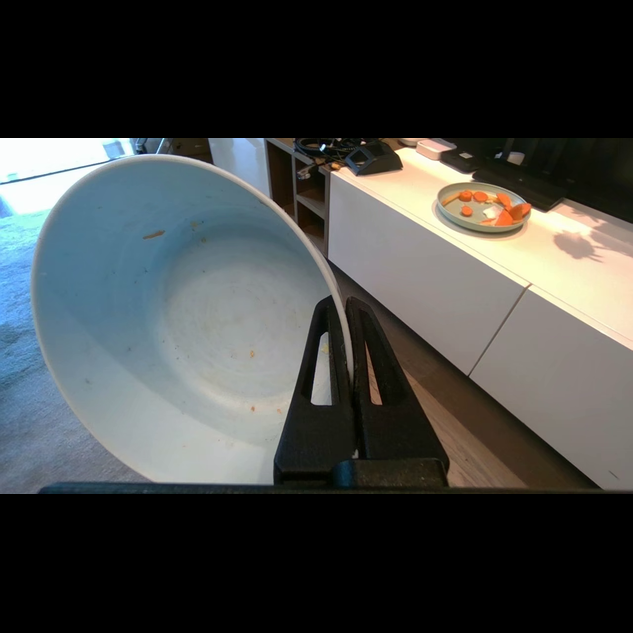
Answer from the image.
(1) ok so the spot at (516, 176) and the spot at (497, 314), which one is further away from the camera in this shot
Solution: the spot at (516, 176)
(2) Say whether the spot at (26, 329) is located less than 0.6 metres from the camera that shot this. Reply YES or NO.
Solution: NO
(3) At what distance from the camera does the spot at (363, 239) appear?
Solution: about 0.885 metres
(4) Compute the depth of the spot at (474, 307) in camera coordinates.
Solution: about 0.668 metres
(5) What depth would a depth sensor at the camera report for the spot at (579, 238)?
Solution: about 0.661 metres
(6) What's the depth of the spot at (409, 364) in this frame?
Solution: about 0.937 metres
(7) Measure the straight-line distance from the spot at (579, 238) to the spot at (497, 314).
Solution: about 0.251 metres
